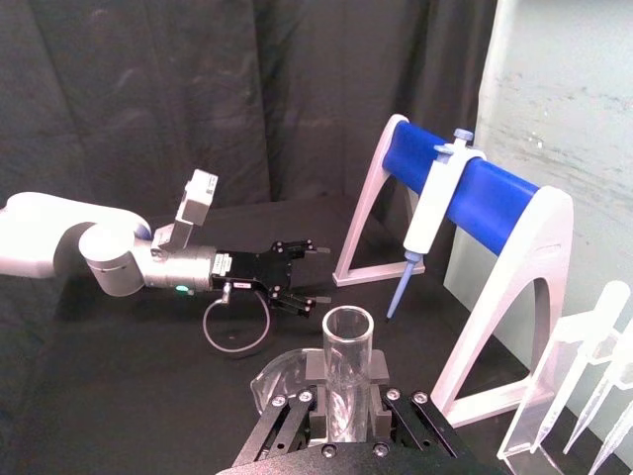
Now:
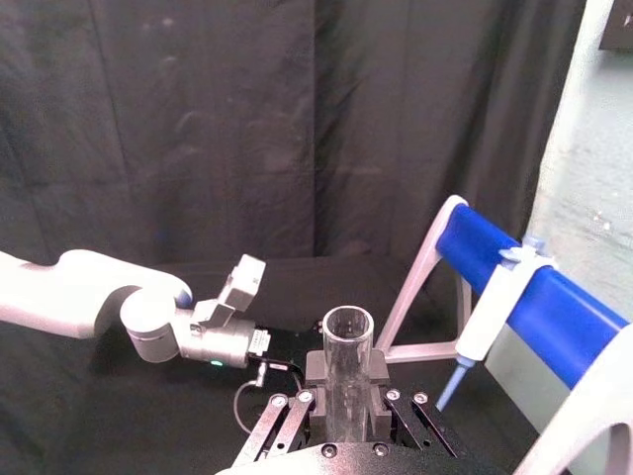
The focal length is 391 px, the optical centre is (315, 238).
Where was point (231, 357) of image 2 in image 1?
[196, 281]
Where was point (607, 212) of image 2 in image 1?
[540, 131]
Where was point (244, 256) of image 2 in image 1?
[197, 171]
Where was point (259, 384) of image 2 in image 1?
[225, 301]
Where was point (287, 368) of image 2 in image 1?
[251, 286]
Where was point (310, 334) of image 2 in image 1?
[270, 254]
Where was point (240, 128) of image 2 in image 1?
[183, 72]
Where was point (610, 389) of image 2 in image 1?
[528, 244]
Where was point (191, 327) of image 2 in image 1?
[152, 252]
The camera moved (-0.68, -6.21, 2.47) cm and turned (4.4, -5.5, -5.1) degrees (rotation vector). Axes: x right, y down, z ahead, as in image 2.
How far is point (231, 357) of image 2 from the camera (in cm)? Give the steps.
Match in image 1: (196, 281)
Lens distortion: small
Without the rotation = (196, 281) rotated by (-4.4, 5.5, 5.1) degrees = (230, 301)
Disparity in y = 301 - 357 = -56 px
Pixels from centre = 301 - 238 = 63 px
Depth = (focal length * move down - pixels from centre * move ahead) / disparity = (391 * (-6.21) - 63 * 2.47) / (-56) = (-2428.11 - 155.61) / (-56) = -2583.72 / (-56) = 46.1 cm
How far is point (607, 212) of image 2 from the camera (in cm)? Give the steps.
Match in image 1: (540, 131)
Lens distortion: small
Without the rotation = (540, 131) rotated by (-4.4, 5.5, 5.1) degrees = (597, 180)
Disparity in y = 180 - 212 = -32 px
Pixels from centre = 180 - 238 = -58 px
Depth = (focal length * move down - pixels from centre * move ahead) / disparity = (391 * (-6.21) - (-58) * 2.47) / (-32) = (-2428.11 - (-143.26)) / (-32) = -2284.85 / (-32) = 71.4 cm
